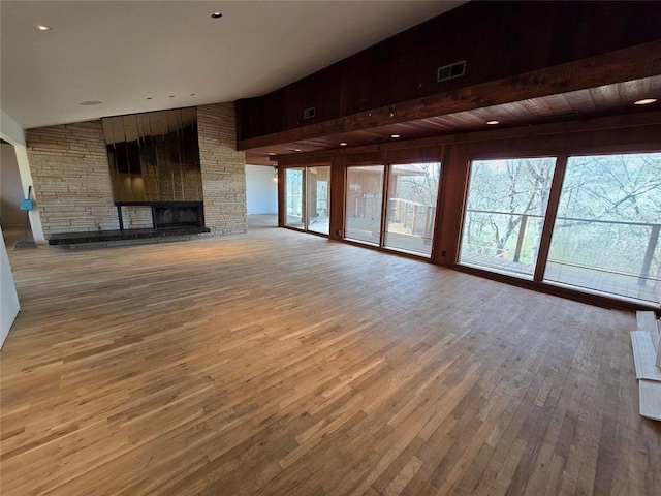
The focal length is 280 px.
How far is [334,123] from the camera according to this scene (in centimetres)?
470

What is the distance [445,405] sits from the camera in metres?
1.93

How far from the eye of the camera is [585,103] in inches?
118

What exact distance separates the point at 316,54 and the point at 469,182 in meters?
3.34

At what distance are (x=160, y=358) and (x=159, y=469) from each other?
3.63 feet

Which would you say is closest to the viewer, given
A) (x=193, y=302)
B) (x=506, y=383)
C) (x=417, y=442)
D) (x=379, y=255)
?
(x=417, y=442)

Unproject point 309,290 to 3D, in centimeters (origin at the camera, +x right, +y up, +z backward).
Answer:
(-30, -61, -395)

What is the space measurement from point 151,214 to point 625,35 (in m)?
8.52

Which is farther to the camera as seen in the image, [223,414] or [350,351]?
[350,351]

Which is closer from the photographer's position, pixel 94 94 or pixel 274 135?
pixel 94 94

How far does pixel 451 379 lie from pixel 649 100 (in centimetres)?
346

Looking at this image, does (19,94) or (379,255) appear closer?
(19,94)

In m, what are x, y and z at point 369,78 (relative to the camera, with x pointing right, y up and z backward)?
(0.57, 2.51, -4.12)

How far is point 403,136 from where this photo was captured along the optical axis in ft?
17.0

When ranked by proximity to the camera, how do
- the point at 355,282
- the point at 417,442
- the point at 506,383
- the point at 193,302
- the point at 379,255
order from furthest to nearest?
the point at 379,255
the point at 355,282
the point at 193,302
the point at 506,383
the point at 417,442

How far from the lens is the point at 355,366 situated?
2.32m

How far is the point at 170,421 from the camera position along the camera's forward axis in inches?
68.6

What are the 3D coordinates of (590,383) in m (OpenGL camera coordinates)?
(2.05, -1.07, -2.20)

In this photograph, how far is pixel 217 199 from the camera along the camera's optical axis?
7746mm

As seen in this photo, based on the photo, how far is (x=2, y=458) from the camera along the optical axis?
1.47 meters

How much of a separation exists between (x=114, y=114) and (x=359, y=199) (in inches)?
226

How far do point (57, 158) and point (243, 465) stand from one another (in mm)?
7671

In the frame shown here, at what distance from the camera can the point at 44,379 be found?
2084 millimetres
